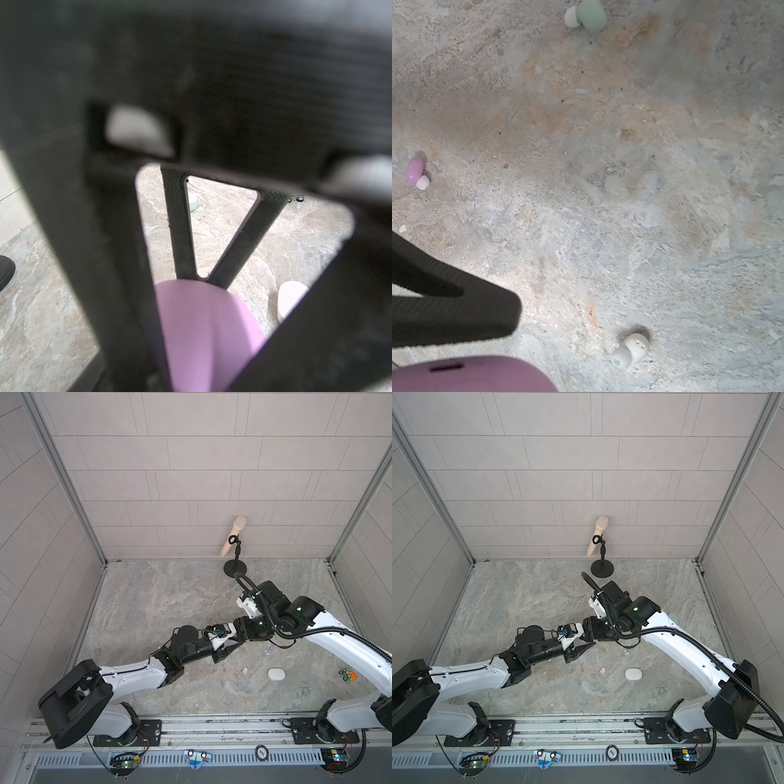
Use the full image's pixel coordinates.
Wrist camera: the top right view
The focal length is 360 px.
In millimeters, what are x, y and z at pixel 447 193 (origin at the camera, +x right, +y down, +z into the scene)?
(-119, -3, 297)

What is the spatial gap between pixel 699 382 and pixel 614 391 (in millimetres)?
55

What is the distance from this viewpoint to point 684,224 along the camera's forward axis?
270mm

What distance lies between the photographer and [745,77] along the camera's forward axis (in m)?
0.26

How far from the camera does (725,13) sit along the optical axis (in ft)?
0.86

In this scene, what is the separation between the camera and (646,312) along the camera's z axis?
0.28m

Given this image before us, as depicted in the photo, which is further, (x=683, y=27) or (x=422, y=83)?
(x=422, y=83)

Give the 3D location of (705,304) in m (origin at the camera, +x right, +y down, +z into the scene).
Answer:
(0.069, 0.066, 0.270)

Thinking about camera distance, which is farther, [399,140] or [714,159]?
[399,140]

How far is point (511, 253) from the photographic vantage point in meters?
0.29

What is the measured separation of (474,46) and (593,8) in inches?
3.66

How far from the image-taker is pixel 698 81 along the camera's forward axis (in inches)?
10.43

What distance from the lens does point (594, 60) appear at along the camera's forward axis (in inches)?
10.74

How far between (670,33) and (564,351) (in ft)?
0.71

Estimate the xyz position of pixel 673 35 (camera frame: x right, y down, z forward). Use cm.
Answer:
(4.6, -9.2, 26.5)

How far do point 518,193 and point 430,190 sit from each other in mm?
84

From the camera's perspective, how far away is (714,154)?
265 mm

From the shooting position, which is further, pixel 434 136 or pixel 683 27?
pixel 434 136

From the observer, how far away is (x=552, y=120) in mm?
279

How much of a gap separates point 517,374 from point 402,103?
287 millimetres

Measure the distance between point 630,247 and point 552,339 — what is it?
0.09 meters
